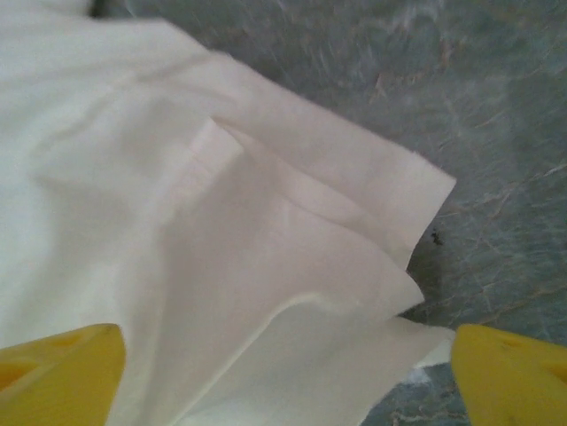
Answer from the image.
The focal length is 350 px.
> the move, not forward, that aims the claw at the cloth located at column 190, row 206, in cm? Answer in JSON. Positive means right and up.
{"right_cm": -4, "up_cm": 1}
